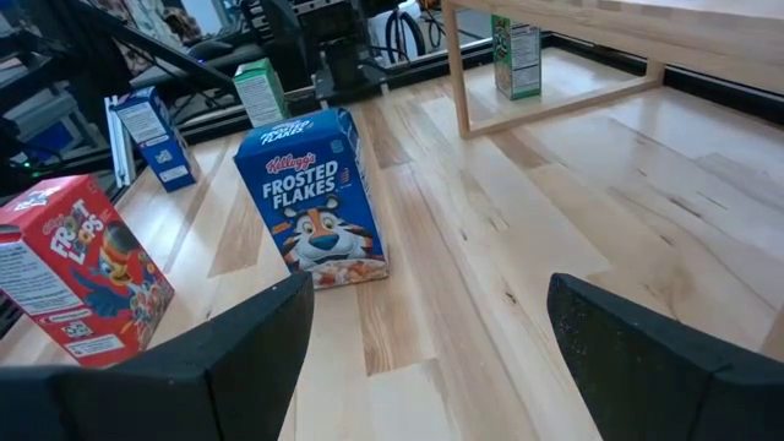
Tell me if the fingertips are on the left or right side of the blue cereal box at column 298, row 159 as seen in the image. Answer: Right
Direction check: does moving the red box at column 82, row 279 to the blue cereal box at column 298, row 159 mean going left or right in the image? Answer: Right
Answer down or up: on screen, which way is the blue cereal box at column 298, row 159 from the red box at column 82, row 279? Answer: Up
